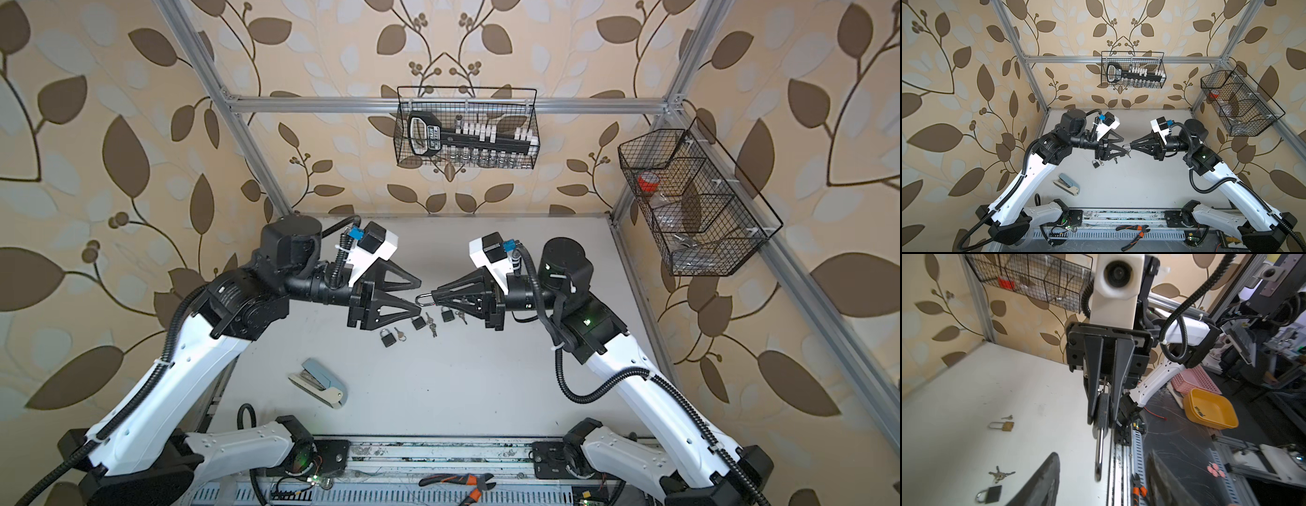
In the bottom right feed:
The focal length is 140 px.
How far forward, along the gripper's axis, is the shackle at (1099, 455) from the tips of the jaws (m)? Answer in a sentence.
The axial distance from the jaws to the shackle at (1099, 455) is 0.006 metres.
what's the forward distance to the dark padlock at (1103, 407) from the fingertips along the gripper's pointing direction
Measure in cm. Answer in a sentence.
Moving straight along its axis, the tool tip reaches the level of the dark padlock at (1103, 407) after 3.1 centimetres.
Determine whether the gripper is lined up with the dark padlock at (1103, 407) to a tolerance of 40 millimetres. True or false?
true
